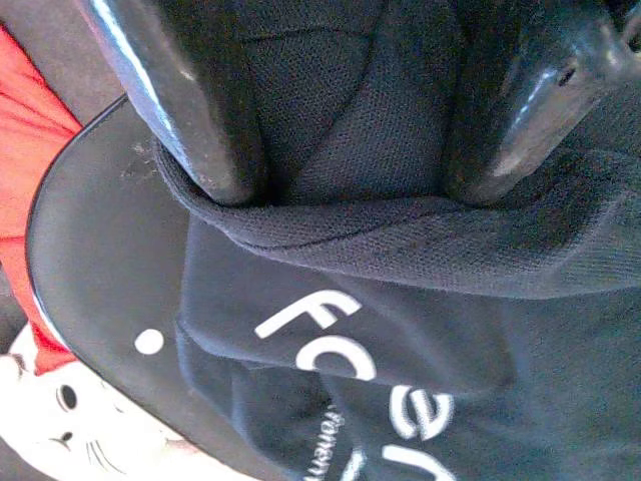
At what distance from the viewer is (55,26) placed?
450 millimetres

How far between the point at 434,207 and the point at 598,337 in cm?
7.2

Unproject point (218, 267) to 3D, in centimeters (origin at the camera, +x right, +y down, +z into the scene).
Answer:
(-3.3, 0.7, 13.1)

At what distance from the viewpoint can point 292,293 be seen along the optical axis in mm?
127

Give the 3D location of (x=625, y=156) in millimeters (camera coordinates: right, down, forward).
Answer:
(66, -19, 85)

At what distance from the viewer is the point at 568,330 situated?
0.113m

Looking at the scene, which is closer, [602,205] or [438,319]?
[602,205]

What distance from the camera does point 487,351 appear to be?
120 millimetres

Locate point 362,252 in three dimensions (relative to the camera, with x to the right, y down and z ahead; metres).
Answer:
(0.009, 0.001, 0.081)

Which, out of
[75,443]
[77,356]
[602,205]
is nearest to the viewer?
[602,205]

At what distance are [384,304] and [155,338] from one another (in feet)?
0.677

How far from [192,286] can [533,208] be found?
0.105 m

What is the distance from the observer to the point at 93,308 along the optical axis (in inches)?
10.19

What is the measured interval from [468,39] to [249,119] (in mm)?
54

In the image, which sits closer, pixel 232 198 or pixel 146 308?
pixel 232 198

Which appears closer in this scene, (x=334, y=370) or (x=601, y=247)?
(x=601, y=247)

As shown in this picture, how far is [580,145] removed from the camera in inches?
3.62

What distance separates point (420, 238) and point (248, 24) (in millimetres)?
58

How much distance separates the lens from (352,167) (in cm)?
8.9

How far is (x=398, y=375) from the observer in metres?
0.127

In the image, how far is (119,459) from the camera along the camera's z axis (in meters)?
0.588

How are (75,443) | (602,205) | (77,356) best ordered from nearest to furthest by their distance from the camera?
(602,205)
(77,356)
(75,443)

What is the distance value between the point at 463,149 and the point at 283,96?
0.134ft
